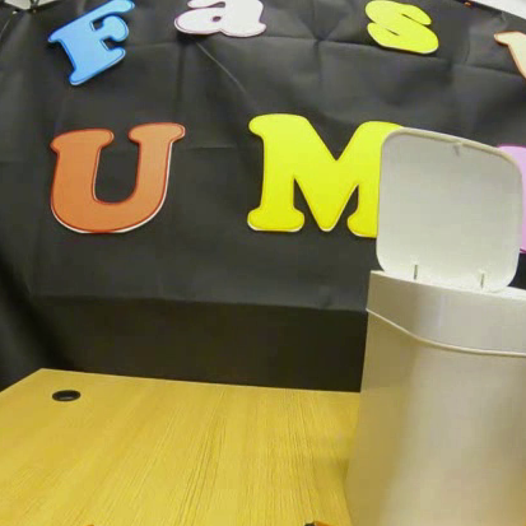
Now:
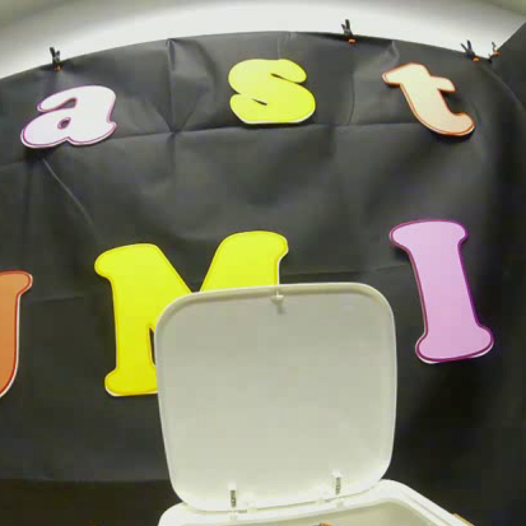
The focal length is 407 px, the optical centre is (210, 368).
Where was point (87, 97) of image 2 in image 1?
[235, 2]
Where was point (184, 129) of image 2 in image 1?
[327, 39]
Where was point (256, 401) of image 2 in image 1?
[435, 208]
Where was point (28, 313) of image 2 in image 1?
[179, 157]
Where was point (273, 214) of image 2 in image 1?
[403, 114]
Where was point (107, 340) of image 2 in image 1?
[254, 184]
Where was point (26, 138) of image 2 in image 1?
[179, 25]
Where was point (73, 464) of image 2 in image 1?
[207, 290]
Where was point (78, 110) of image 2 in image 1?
[228, 10]
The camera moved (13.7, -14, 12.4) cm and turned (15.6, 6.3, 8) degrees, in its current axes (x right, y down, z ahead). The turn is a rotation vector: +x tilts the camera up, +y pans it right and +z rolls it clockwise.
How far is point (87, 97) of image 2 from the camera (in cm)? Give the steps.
Match in image 1: (235, 2)
Lens distortion: too large to triangulate
Depth by eye ≈ 71.4 cm
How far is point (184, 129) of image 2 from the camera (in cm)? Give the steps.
Match in image 1: (327, 39)
Lens distortion: too large to triangulate
Depth by eye ≈ 72.1 cm
